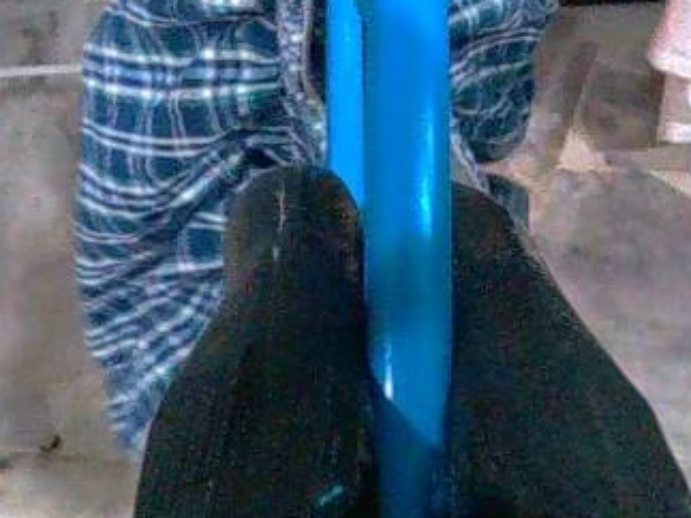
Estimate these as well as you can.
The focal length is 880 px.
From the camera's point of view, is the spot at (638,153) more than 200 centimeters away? no
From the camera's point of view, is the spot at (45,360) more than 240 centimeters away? no
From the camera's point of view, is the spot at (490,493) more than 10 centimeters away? no
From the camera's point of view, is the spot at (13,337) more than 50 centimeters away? yes
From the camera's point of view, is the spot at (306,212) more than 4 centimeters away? yes
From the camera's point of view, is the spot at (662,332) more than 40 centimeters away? yes
